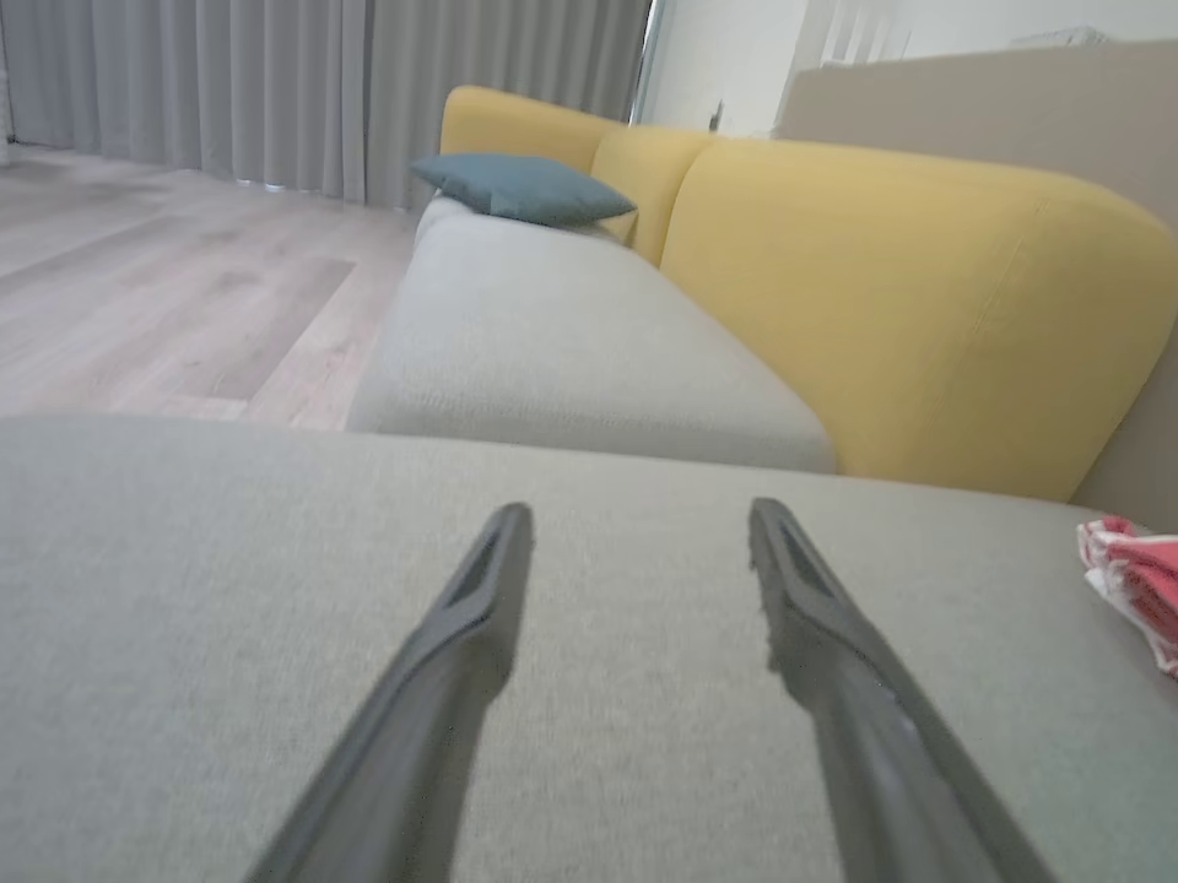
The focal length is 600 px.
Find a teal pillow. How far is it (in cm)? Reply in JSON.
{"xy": [525, 188], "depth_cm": 158.4}
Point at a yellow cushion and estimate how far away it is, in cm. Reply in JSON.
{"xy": [946, 290], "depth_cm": 66.4}
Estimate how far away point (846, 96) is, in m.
1.441
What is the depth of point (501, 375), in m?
0.631
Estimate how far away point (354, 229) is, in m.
2.648
